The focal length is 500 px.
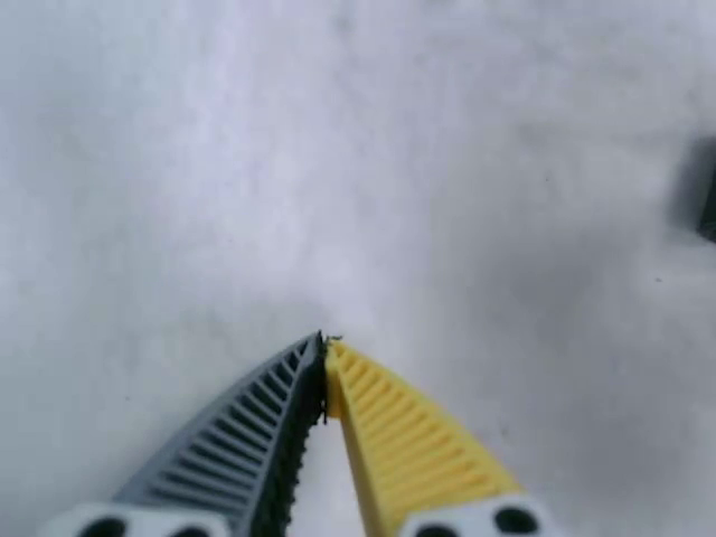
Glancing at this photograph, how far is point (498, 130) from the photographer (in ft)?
0.483

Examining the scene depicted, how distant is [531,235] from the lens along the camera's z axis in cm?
14.3

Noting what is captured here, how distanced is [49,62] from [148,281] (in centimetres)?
7.7

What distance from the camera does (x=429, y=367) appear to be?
139mm

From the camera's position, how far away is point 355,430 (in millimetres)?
97

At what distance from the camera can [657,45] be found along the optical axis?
148 mm

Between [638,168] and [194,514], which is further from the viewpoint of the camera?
[638,168]

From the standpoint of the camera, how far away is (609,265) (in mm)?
141

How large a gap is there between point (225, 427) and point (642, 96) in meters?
0.143

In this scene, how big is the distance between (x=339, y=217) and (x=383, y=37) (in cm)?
5.7

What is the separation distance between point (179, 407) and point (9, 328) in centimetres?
5.5

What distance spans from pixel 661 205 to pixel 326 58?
106 millimetres

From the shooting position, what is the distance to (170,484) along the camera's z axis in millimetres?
81

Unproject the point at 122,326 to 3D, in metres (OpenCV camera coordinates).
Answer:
(-0.068, 0.016, 0.144)

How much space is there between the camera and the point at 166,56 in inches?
6.10

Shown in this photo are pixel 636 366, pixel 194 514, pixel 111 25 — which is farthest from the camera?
pixel 111 25

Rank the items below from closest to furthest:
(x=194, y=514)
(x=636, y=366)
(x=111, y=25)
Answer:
1. (x=194, y=514)
2. (x=636, y=366)
3. (x=111, y=25)

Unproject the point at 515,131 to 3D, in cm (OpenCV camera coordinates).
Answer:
(4.5, -4.0, 14.7)

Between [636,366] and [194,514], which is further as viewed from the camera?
[636,366]

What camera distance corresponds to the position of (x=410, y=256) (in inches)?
5.65

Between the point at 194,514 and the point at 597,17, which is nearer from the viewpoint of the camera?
the point at 194,514

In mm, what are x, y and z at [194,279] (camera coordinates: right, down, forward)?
(-48, 3, 145)

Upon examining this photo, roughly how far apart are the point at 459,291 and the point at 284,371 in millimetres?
56
